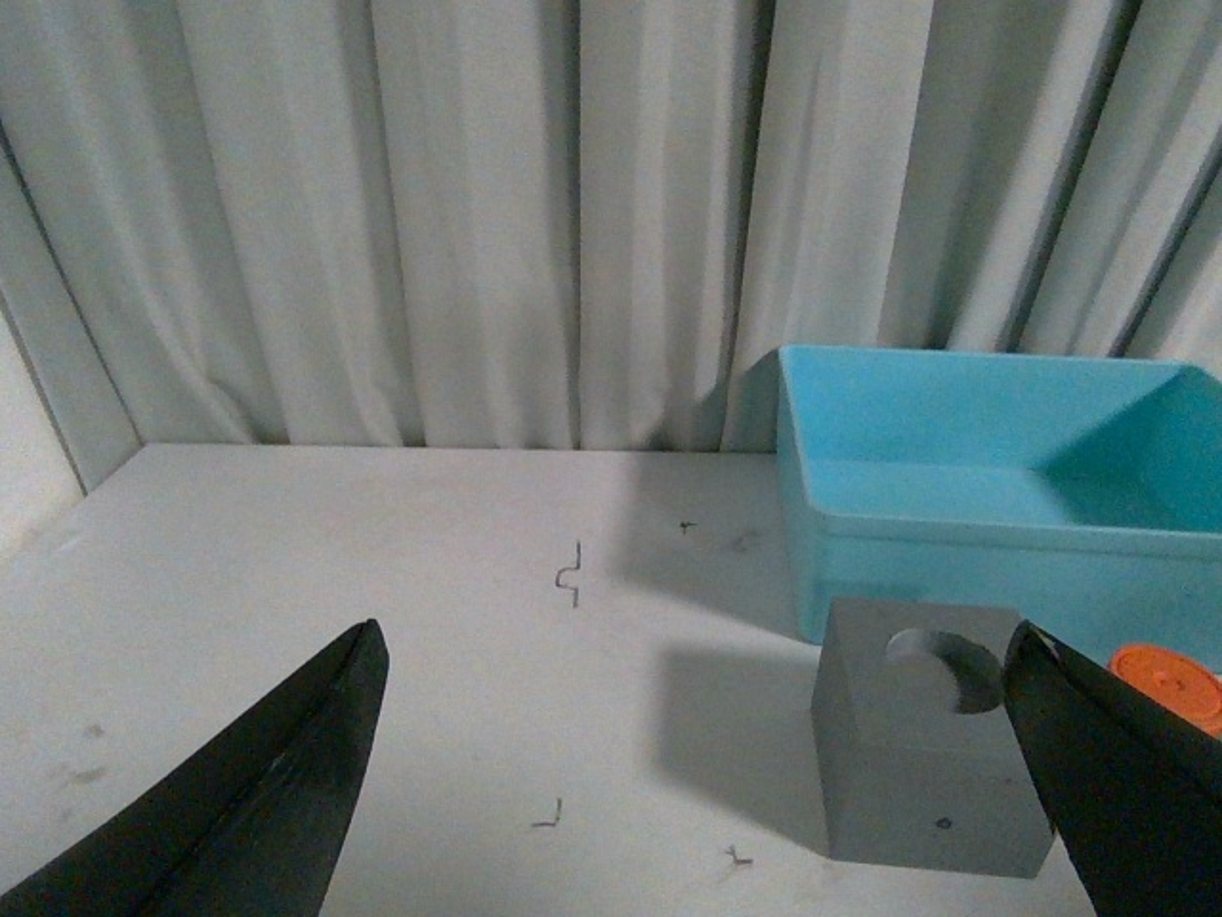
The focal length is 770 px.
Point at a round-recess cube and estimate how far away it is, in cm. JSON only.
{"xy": [930, 734], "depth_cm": 30.8}
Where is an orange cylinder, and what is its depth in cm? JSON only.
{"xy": [1169, 681], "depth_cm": 33.4}
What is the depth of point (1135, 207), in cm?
52.9
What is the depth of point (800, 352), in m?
0.59
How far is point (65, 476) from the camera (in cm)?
59.7
